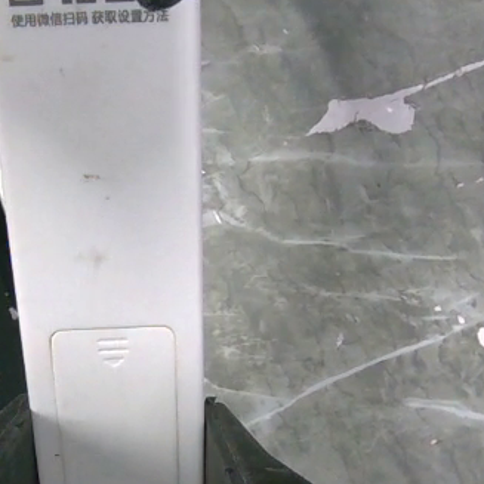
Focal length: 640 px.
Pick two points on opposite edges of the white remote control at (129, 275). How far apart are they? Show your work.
True size ≈ 3.4 cm
Endpoints: (15, 279), (200, 274)
Size in the image = √((200 − 15)² + (279 − 274)²) = 185 px
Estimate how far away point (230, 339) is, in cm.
22.9
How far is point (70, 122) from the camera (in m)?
0.107
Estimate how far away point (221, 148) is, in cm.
22.4
